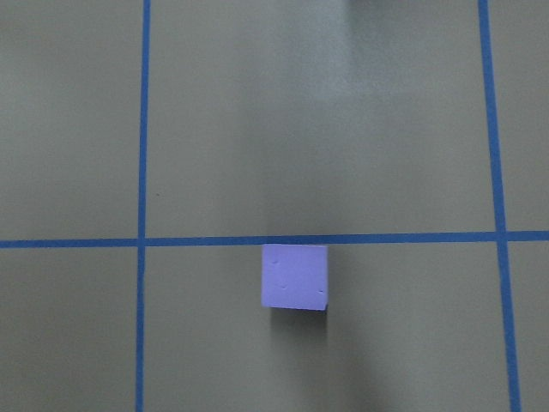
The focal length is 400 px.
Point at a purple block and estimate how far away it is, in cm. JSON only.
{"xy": [294, 278], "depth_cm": 39.3}
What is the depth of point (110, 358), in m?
0.500
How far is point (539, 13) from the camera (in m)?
0.442
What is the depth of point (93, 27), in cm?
55.3
